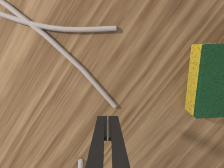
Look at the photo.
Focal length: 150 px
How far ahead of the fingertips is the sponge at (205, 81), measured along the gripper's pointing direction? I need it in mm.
44 mm
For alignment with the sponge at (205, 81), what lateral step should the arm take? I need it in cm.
11.8 cm to the right
